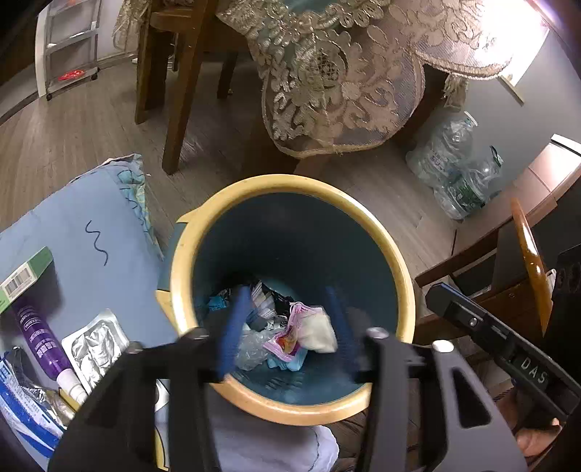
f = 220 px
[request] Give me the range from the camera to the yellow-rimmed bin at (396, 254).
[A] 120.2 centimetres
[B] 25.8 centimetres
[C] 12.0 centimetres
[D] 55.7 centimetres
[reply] B
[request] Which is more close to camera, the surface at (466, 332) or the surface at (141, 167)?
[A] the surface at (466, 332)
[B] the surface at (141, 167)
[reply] A
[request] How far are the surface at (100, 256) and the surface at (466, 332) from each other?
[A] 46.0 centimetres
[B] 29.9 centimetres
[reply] B
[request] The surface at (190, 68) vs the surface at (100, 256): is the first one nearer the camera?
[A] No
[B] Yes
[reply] A
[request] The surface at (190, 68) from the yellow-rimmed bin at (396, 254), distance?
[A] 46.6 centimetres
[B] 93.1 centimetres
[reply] A
